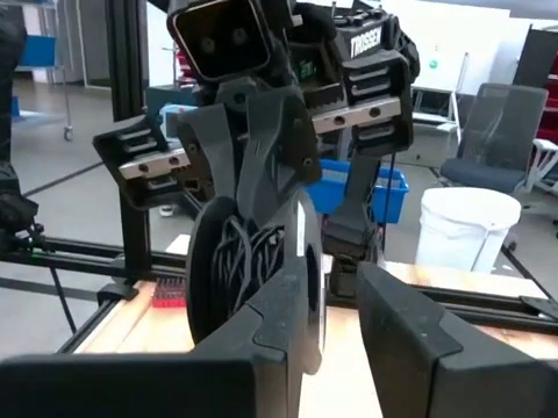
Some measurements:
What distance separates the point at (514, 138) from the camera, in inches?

~99.7 in.

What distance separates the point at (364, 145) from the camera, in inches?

~9.2 in.

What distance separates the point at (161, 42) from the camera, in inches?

~149.7 in.

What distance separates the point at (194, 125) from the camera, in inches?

~8.1 in.

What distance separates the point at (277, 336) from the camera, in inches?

~2.5 in.

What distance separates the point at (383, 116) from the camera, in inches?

~8.3 in.

